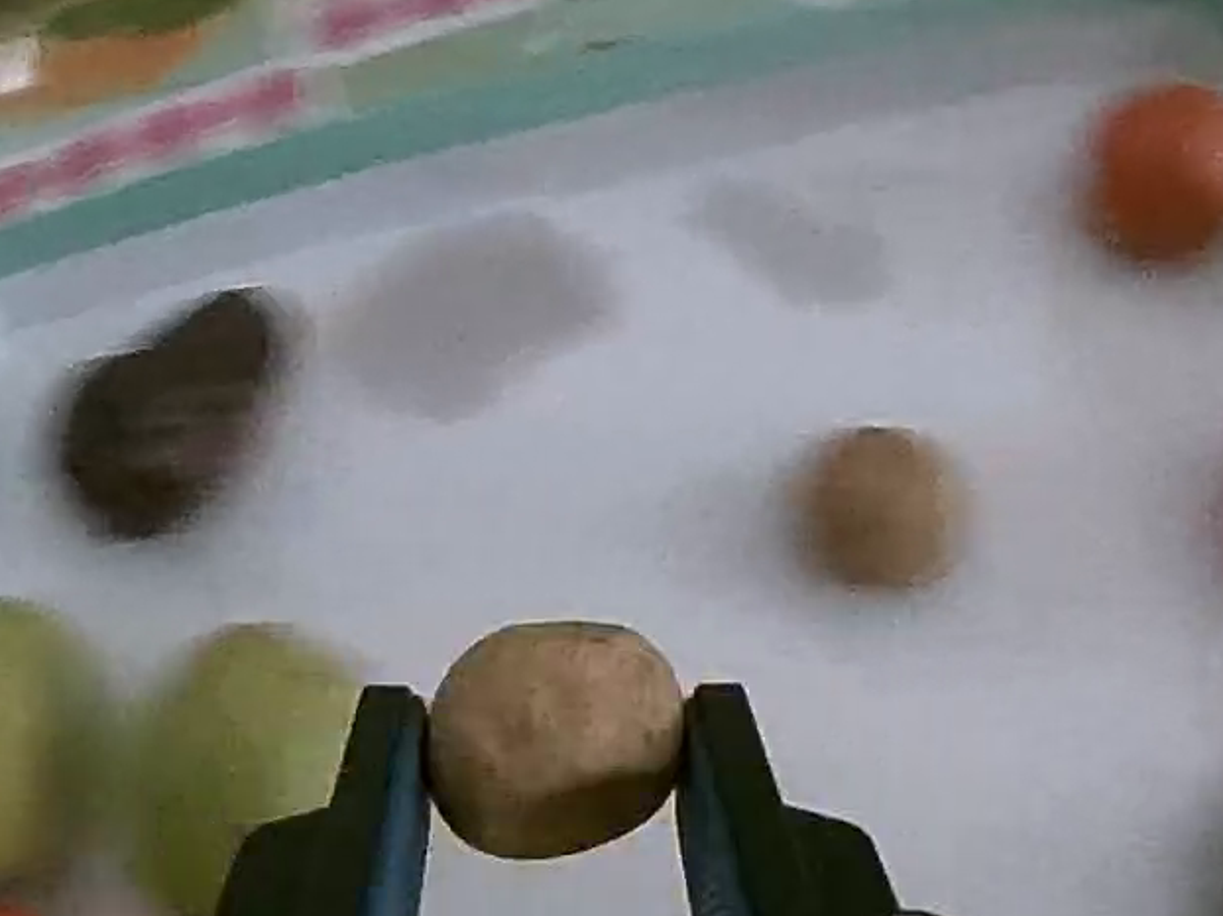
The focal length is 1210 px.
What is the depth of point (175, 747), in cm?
16.5
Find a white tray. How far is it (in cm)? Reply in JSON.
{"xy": [1039, 795], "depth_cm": 17.0}
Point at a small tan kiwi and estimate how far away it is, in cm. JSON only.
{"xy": [557, 736], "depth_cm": 10.9}
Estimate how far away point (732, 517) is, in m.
0.21
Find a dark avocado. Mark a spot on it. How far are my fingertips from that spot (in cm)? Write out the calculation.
Where the fingertips would meet: pixel (549, 745), depth ≈ 12.9 cm
Dark avocado: pixel (168, 415), depth ≈ 20.6 cm
Ahead = object depth − fingertip depth = 20.6 − 12.9 = 7.7 cm
Right of the fingertips ≈ -6.6 cm
Down from the fingertips ≈ -3.6 cm
Distance = √(ahead² + right² + down²) = √(7.7² + (-6.6)² + (-3.6)²) = 10.8 cm
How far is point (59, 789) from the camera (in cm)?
17.9
